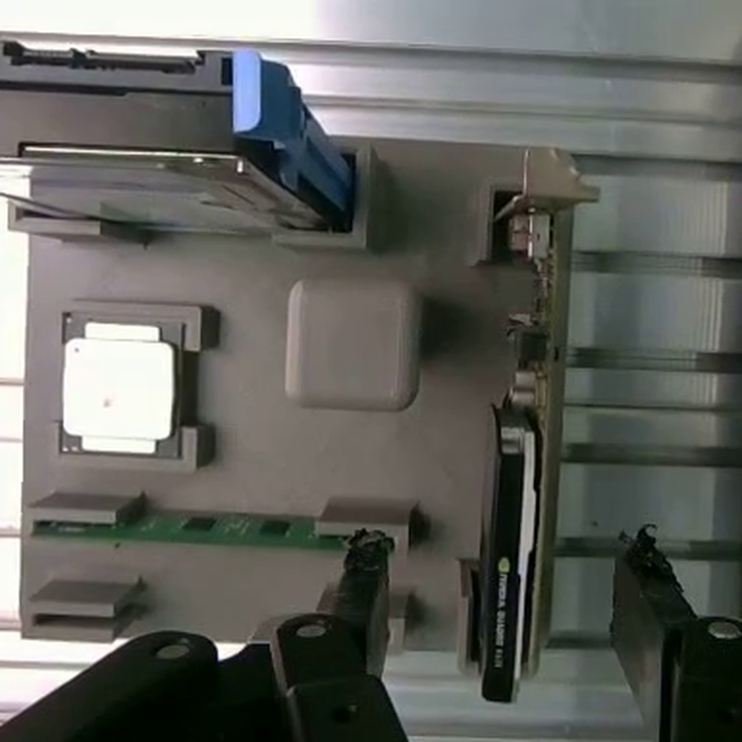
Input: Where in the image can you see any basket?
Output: not in this picture
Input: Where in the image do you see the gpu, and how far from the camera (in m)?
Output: [513, 529], 0.234 metres
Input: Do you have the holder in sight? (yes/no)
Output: yes
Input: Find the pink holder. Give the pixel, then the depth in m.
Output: no pink holder in view
